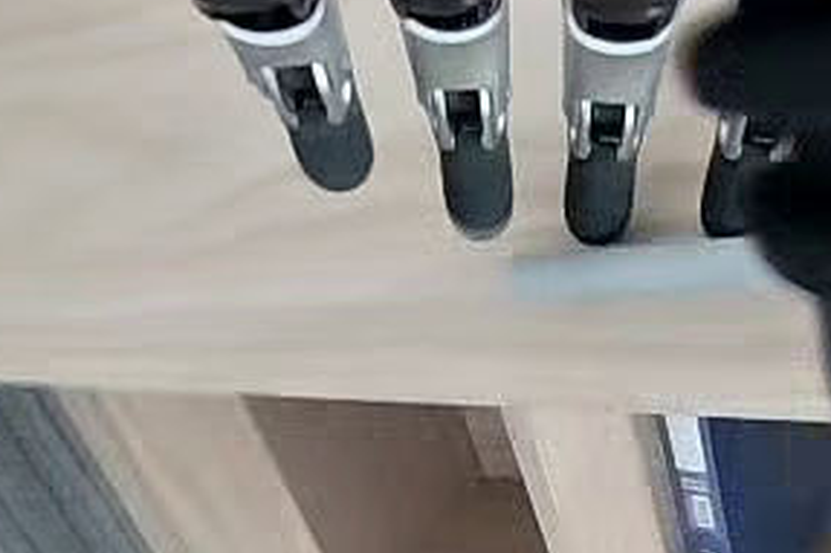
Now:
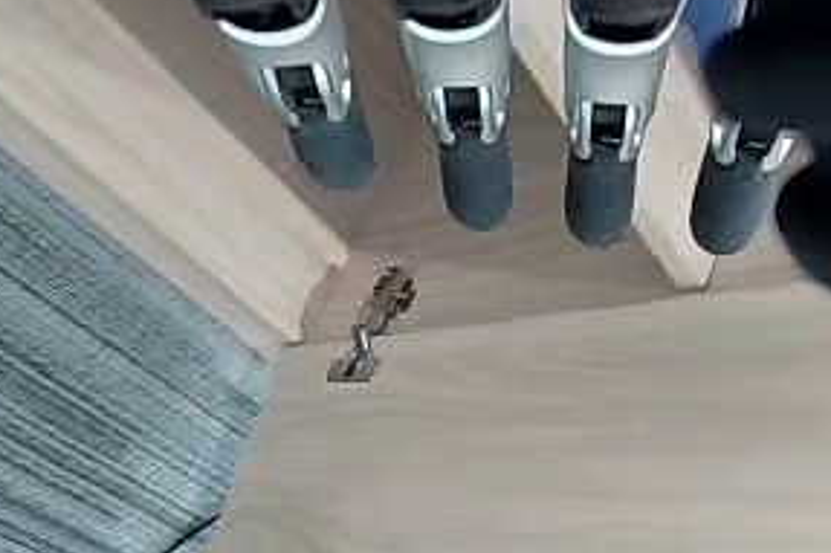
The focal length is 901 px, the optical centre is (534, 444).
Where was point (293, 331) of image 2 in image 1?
out of view
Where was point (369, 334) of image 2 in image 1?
out of view
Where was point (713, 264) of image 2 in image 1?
out of view
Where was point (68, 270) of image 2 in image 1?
out of view
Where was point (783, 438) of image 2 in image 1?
out of view
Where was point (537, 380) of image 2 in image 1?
out of view
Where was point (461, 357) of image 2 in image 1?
out of view
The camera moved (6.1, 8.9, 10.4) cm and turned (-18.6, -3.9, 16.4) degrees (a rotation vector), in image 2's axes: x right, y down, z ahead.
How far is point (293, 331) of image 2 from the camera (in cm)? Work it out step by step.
Match in image 1: out of view, so can't triangulate
Estimated depth ≈ 74.8 cm
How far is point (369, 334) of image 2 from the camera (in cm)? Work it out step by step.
Match in image 1: out of view, so can't triangulate
Estimated depth ≈ 68.9 cm
